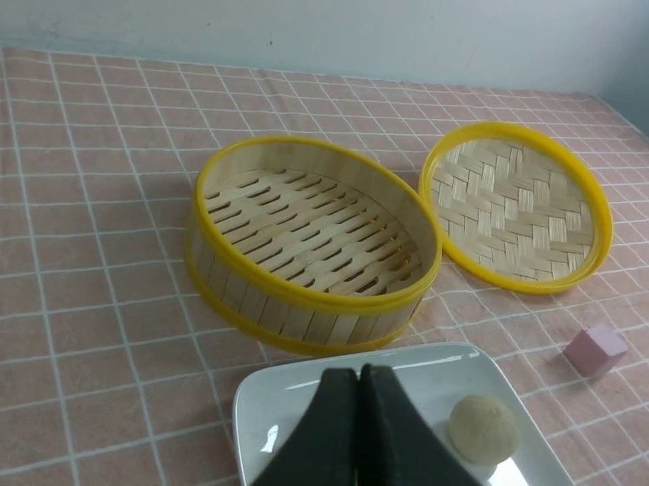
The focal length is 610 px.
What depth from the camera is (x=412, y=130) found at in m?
0.847

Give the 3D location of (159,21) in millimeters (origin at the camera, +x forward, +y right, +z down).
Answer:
(736, -196, -264)

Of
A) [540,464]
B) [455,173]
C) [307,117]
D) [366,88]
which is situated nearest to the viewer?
[540,464]

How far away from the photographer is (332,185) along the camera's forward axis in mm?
608

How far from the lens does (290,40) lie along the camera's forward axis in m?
0.826

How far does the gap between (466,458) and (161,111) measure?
0.480 meters

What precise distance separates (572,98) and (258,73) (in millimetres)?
646

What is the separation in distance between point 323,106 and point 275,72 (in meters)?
0.090

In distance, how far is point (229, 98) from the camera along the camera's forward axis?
754 mm

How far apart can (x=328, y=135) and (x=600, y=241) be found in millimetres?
338

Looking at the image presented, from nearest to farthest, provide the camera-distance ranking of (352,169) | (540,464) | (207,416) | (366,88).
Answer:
(207,416), (540,464), (352,169), (366,88)

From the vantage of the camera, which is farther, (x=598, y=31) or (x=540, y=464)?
(x=598, y=31)

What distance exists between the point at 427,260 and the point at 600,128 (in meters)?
0.710

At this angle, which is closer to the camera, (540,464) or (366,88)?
(540,464)

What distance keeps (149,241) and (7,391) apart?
0.574 feet

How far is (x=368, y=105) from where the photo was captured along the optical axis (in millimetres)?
860

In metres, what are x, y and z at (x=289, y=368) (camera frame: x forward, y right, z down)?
(0.447, -0.025, 0.092)

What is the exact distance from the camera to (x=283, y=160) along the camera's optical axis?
1.974 ft

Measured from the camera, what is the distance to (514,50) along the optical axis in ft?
3.286

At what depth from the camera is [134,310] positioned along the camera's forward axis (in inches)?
18.52

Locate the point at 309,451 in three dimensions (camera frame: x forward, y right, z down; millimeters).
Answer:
(83, -2, 29)

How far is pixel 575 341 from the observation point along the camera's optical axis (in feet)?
1.880

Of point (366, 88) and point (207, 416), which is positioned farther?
point (366, 88)
